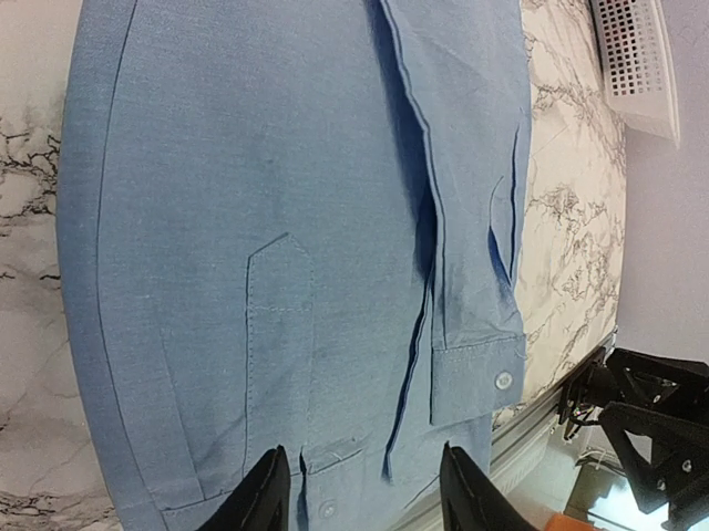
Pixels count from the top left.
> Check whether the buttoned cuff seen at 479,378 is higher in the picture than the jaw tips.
Yes.
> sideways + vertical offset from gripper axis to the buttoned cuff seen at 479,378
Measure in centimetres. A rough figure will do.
It's 8cm to the right and 8cm down.
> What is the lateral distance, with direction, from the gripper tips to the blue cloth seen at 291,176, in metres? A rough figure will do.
Estimate: 0.03m to the left.
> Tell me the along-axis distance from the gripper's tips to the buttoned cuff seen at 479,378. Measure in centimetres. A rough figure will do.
Something like 12cm.
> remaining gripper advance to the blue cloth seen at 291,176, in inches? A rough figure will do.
About 3in along the axis.
